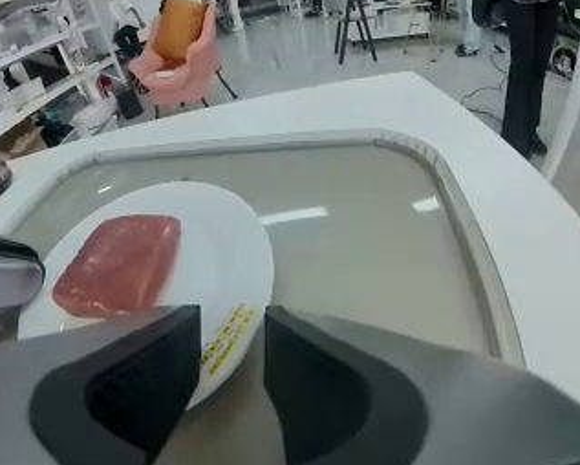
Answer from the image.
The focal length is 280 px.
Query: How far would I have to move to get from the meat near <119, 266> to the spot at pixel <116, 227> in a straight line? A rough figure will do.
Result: approx. 1 inch
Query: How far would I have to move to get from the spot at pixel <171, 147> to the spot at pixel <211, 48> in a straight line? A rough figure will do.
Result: approx. 77 inches
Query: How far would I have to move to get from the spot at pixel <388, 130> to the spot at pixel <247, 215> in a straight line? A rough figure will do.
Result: approx. 6 inches
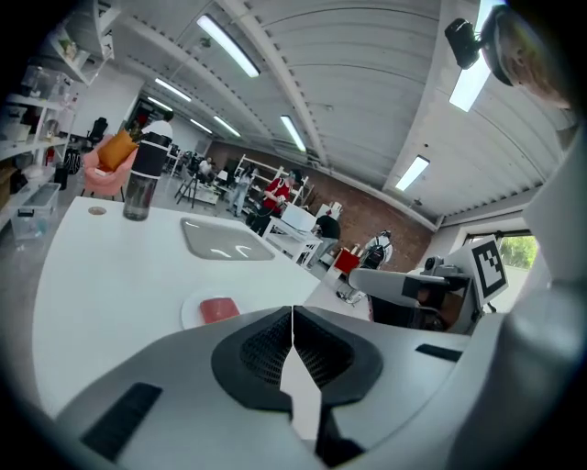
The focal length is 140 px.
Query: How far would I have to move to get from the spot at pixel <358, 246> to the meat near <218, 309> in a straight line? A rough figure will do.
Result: approx. 156 inches
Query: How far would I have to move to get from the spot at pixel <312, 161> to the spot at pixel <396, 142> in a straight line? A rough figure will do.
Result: approx. 100 inches
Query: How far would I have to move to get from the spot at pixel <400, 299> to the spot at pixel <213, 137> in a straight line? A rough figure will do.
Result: approx. 286 inches
